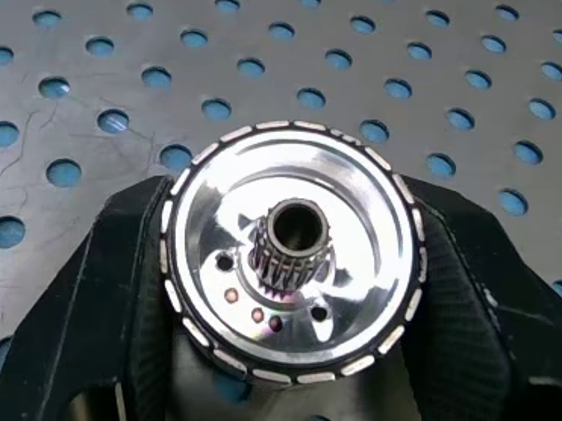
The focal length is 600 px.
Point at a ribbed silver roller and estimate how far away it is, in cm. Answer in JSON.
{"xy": [293, 256], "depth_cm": 7.5}
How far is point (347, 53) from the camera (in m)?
0.139
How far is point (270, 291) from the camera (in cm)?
8.2
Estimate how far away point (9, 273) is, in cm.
9.8
